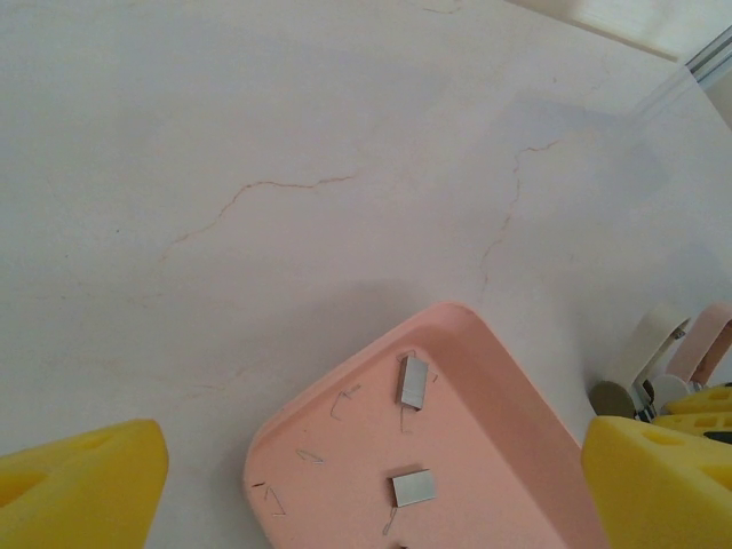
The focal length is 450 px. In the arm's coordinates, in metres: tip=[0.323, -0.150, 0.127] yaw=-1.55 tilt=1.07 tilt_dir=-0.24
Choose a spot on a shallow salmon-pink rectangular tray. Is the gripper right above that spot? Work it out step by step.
Shallow salmon-pink rectangular tray: pixel (501, 458)
Spot straight below the gripper: (256, 495)
Offset right in the image ≈ 0.125 m
Offset up in the image ≈ 0.022 m
Image right, in the arm's axes = (cos(yaw), sin(yaw)) = (cos(-1.55), sin(-1.55)) = (0.021, -1.000)
Image up, in the arm's axes = (-sin(yaw), cos(yaw)) = (1.000, 0.021)
Move = offset right × image right + offset up × image up = 0.125 × (0.021, -1.000) + 0.022 × (1.000, 0.021) = (0.025, -0.125) m
New position = tip + move = (0.323, -0.150) + (0.025, -0.125) = (0.348, -0.275) m
Length of the move = √(0.025² + (-0.125)²) = 0.127 m
Lined up (within 0.02 m)? 0.127 ≥ 0.02, so no
